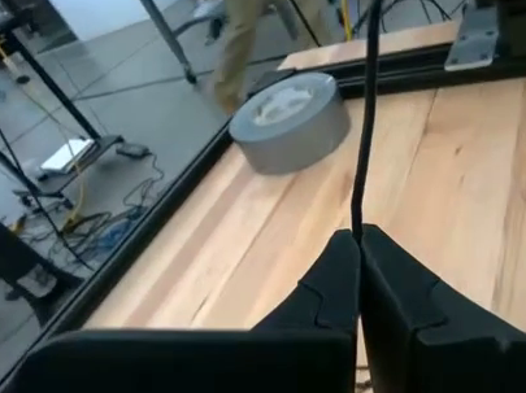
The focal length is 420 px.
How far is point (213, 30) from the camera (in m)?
3.759
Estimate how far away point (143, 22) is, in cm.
529.0
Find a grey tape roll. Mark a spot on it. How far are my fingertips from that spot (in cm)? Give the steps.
Where the fingertips would meet: pixel (360, 247), depth ≈ 11.0 cm
Grey tape roll: pixel (290, 123), depth ≈ 44.9 cm
Ahead = object depth − fingertip depth = 44.9 − 11.0 = 33.9 cm
Right of the fingertips ≈ -4.3 cm
Down from the fingertips ≈ -7.2 cm
Distance = √(ahead² + right² + down²) = √(33.9² + (-4.3)² + (-7.2)²) = 34.9 cm
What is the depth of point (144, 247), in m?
0.458
